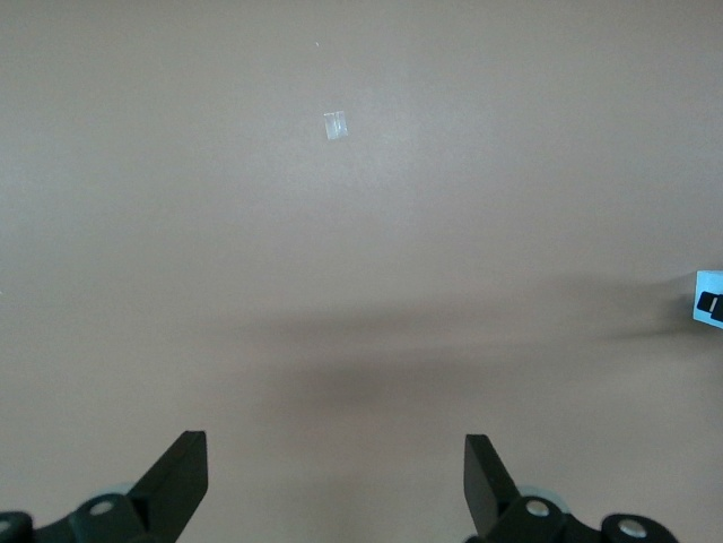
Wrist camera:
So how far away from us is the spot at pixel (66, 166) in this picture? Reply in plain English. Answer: About 53.2 centimeters from the camera.
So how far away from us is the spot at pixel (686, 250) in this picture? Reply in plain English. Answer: About 52.6 centimeters from the camera.
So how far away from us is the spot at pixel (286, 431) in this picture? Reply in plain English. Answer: About 58.4 centimeters from the camera.
